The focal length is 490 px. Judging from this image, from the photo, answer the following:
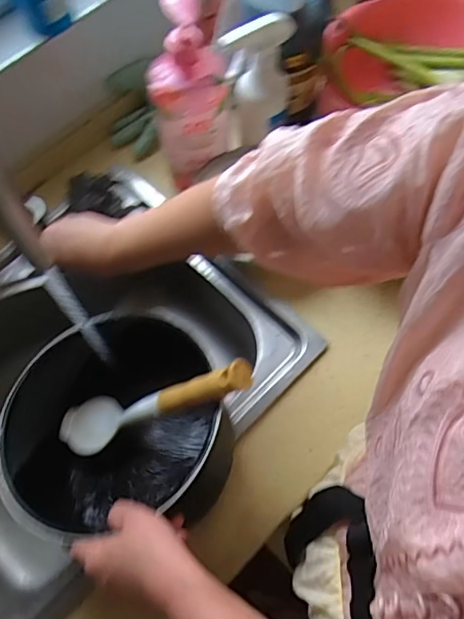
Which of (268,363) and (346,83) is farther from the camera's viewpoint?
(346,83)

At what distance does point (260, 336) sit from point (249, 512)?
218mm

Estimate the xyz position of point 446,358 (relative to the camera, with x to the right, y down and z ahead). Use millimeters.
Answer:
(113, 26, 265)

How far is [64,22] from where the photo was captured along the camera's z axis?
1.972ft

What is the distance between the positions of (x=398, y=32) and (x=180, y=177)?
37.2cm

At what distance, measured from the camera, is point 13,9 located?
1.824 ft

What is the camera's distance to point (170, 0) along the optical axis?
50.1 cm

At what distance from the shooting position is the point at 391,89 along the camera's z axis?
73.3cm

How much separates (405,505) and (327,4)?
66.5 cm

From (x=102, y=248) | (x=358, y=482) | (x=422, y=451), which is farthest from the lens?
(x=102, y=248)

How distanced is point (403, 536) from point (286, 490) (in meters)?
0.336

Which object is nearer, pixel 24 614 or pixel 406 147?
pixel 406 147

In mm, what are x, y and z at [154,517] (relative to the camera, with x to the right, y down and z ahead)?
(-64, 172, 403)

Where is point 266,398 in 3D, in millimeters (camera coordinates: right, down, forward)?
(42, 112, 620)

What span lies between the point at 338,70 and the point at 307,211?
49.6 cm

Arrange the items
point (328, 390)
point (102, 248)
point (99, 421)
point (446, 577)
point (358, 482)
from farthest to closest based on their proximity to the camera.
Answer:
1. point (328, 390)
2. point (99, 421)
3. point (102, 248)
4. point (358, 482)
5. point (446, 577)

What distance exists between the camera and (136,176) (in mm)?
720

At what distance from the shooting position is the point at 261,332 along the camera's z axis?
2.161 ft

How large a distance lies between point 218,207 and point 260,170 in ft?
0.192

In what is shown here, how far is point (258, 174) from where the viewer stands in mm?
352

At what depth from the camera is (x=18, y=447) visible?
1.947ft

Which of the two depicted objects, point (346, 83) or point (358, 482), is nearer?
point (358, 482)

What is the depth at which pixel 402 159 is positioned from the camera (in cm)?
27.2
